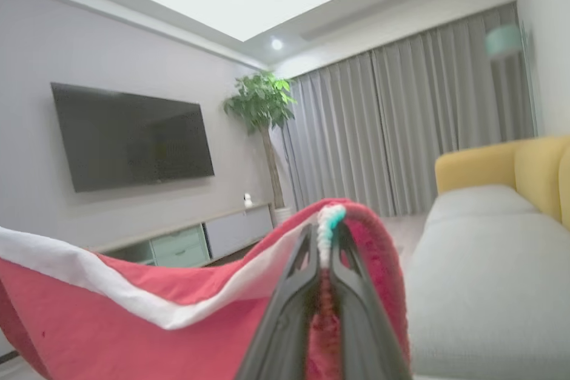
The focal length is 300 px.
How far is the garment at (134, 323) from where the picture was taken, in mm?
166 millimeters, roughly.

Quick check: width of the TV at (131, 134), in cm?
Probably around 71.9 centimeters.

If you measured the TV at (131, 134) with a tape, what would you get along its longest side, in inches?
I'd say 46.6 inches.

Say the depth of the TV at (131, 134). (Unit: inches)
89.9 inches, roughly.

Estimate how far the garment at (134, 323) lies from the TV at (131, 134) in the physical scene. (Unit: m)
About 2.599 meters, straight-line.

